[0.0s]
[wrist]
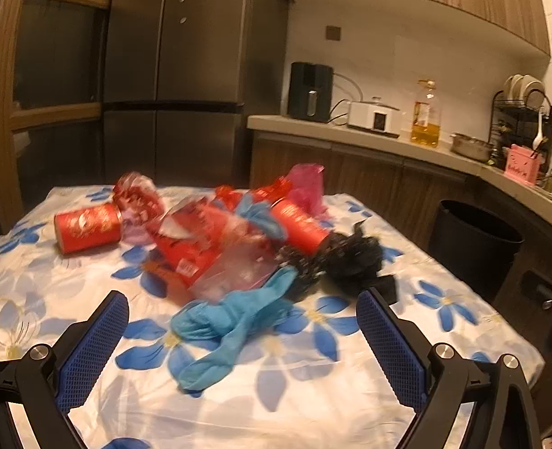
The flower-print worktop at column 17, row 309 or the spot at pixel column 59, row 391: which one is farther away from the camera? the flower-print worktop at column 17, row 309
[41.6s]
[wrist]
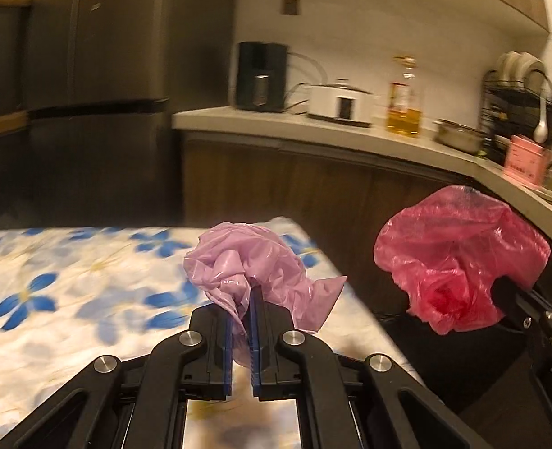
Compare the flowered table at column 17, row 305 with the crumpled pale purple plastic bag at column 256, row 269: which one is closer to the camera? the crumpled pale purple plastic bag
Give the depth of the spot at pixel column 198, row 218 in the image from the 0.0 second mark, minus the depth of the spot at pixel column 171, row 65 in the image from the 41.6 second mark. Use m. -0.436 meters
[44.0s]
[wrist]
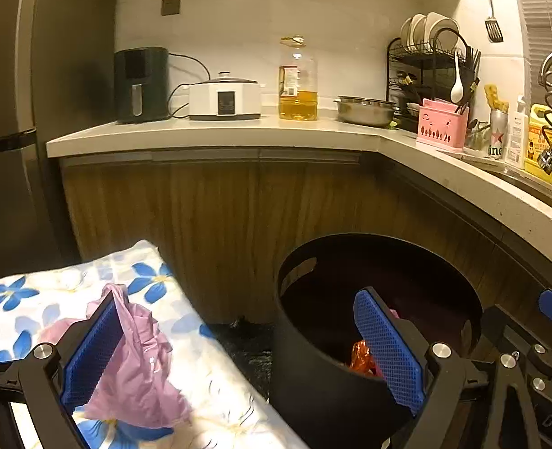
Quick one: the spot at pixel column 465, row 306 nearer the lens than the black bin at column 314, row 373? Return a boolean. false
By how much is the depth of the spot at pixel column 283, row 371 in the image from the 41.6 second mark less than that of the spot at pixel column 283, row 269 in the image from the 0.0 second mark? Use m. 0.185 meters
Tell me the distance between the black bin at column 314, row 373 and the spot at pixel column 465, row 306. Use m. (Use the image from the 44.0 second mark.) 0.191 meters
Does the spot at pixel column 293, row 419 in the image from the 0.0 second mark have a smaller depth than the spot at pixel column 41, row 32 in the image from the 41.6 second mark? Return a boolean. true
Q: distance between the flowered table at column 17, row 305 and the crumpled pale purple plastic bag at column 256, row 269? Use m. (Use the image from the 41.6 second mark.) 0.320 meters
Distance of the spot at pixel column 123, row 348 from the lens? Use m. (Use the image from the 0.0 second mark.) 0.188 meters
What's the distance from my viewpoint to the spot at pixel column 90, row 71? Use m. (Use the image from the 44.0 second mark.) 0.773 meters
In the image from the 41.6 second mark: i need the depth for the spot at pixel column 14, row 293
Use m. 0.225 meters
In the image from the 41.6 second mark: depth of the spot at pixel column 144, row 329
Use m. 0.245 meters
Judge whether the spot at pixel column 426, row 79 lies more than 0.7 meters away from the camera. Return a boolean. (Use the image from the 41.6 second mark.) true
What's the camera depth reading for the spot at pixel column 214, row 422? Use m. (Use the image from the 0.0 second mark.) 0.155 meters
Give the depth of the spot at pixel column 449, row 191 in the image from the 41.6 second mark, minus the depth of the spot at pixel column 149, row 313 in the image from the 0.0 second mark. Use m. -0.069 meters
